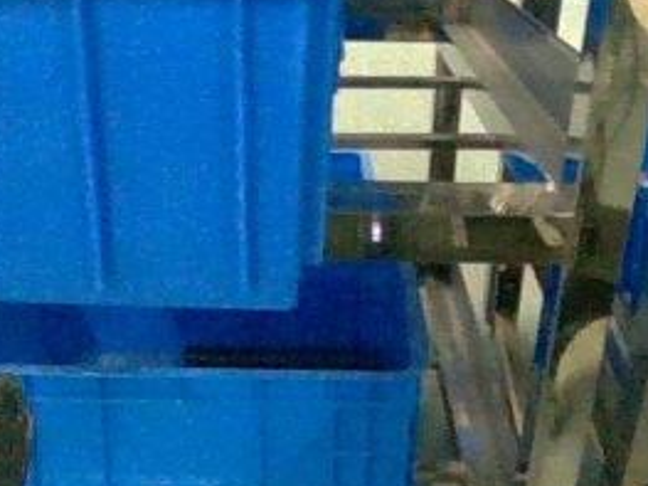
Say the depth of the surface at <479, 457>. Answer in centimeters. 103.0 cm
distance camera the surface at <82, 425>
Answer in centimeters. 87.5 cm
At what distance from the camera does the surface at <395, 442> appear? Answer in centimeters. 87.6 cm
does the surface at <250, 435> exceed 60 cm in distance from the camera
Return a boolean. true
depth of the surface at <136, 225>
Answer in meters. 0.444 m
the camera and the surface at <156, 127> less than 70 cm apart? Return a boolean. true
